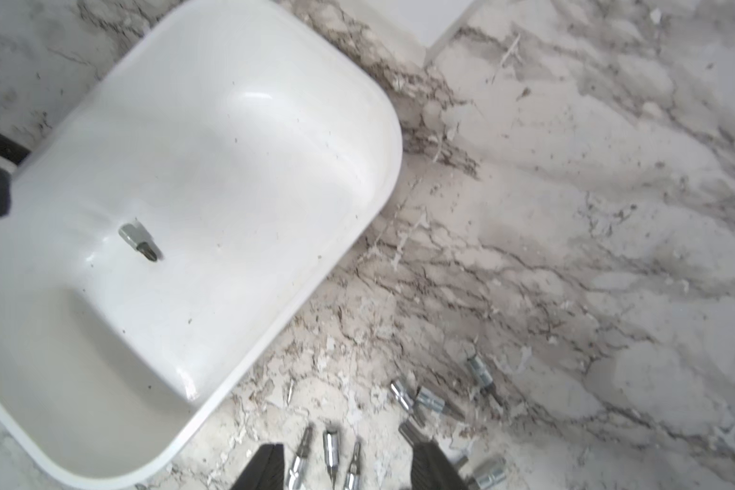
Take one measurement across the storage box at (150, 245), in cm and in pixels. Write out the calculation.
Real size ~ 24.5 cm
Endpoints: (1, 421), (326, 40)
Size in the image = sqrt((326 - 1)**2 + (421 - 40)**2) = 501 px
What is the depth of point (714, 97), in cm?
23.2
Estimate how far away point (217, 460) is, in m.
0.21
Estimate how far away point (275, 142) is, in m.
0.24
